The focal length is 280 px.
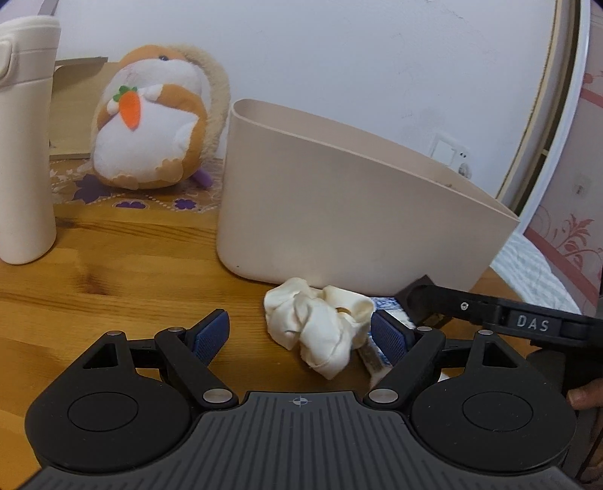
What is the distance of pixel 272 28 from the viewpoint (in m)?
0.344

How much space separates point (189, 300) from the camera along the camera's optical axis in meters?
0.184

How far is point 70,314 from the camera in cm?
13.3

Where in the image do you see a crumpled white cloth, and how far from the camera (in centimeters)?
(320,332), 14.1 centimeters

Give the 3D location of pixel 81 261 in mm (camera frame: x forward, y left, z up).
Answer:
(171, 172, -10)

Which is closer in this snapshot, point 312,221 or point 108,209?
point 312,221

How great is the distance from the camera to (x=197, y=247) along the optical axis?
234mm

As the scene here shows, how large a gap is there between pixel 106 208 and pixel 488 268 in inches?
22.47

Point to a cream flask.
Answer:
[26, 151]

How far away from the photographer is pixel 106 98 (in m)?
0.214

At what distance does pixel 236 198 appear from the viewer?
0.176 metres

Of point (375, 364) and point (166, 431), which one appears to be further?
point (375, 364)

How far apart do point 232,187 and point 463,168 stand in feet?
2.180

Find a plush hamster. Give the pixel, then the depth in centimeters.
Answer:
(151,121), 22.3 centimeters

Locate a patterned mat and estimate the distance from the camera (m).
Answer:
(94, 192), 0.252 m

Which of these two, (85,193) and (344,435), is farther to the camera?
(85,193)

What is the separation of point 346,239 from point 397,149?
24.0 cm

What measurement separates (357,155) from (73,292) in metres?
0.208

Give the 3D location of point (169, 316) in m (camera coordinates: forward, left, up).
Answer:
(0.166, 0.086, -0.045)

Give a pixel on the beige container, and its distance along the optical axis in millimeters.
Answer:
[339,211], 177 millimeters

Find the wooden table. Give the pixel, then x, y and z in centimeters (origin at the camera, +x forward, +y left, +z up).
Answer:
[113,264], at (18.3, 14.6, -1.3)

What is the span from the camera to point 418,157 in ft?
1.215

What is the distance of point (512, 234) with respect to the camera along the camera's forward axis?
1.756 feet
